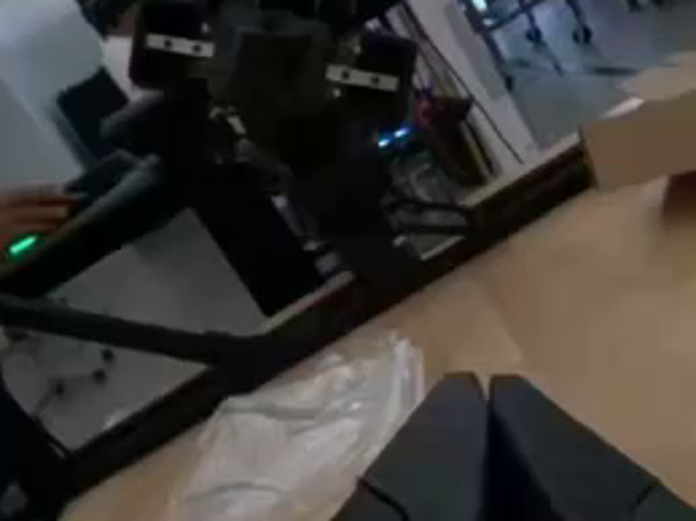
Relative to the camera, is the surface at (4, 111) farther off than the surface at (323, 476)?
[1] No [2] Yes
2
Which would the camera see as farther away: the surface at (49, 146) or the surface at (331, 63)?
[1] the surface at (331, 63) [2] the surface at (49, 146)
2
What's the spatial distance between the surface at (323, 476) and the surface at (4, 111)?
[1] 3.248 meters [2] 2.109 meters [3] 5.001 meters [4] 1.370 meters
3
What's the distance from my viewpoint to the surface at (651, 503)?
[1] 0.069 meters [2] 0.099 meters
1
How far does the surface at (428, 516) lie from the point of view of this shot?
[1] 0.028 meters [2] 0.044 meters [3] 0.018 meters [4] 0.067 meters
4
